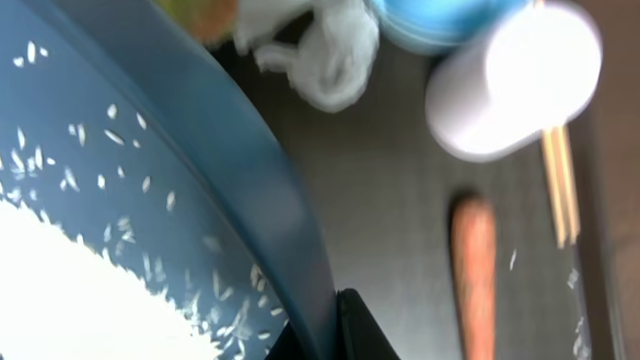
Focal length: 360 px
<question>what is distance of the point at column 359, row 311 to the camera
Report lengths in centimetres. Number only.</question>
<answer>7.7</answer>
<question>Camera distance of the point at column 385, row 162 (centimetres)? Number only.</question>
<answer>25.2</answer>
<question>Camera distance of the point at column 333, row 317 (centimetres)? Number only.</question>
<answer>7.4</answer>
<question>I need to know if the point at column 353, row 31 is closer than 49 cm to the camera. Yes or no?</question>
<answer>Yes.</answer>
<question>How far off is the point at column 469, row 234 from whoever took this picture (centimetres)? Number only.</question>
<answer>23.1</answer>
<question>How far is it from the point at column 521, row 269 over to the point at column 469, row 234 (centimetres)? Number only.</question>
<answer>5.3</answer>
